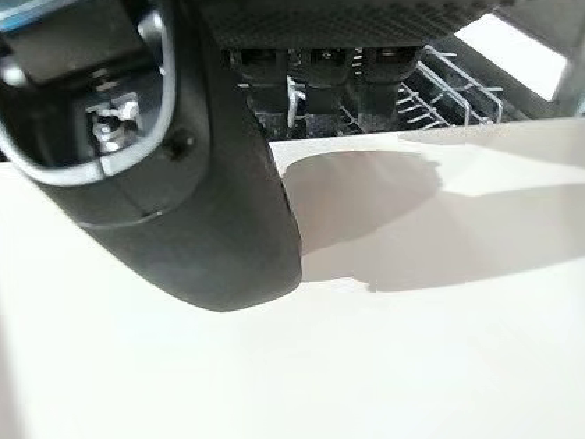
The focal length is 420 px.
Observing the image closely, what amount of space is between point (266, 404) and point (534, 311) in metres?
0.101

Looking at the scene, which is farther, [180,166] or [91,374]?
[91,374]

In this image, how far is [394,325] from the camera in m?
0.138

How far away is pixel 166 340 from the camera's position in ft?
0.411

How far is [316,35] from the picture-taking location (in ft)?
0.275

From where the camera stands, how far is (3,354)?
0.363 feet

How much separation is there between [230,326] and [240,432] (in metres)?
0.031

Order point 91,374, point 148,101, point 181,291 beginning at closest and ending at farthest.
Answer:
point 148,101 → point 181,291 → point 91,374

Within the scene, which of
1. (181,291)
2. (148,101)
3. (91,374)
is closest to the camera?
(148,101)

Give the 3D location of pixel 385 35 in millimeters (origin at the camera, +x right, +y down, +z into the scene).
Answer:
(19, -37, 84)

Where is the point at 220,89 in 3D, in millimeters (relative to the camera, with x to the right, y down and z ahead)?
(-11, -19, 63)

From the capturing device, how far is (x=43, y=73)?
0.173 ft

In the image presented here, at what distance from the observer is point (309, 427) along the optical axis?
0.114 m

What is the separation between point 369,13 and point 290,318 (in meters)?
0.094

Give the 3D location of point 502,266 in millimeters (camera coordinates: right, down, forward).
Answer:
(78, 18, 158)

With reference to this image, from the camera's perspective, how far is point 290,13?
2.84 inches

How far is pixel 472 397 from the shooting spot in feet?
0.414

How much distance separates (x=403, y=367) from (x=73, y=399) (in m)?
0.093

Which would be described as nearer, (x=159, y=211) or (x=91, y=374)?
(x=159, y=211)

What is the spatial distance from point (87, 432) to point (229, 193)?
0.079m

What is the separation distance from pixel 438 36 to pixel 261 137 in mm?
41

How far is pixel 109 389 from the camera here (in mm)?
113
